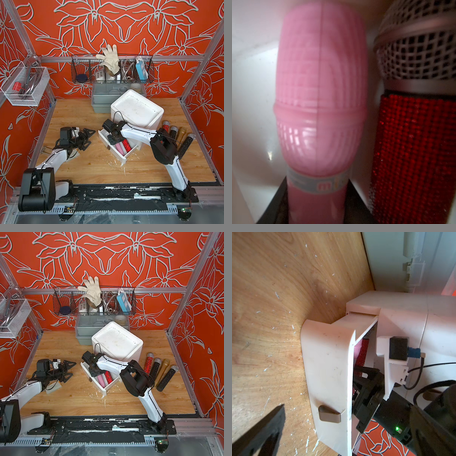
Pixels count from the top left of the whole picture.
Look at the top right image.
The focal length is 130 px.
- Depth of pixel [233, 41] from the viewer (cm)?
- Depth: 5.0 centimetres.
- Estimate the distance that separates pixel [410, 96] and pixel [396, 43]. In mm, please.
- It comes to 24 millimetres.
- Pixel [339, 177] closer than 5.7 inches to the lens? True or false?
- True
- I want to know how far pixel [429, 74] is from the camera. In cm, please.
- 6.4 centimetres, roughly.
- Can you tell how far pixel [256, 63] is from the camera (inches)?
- 2.7 inches from the camera.
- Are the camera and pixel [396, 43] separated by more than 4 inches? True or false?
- False
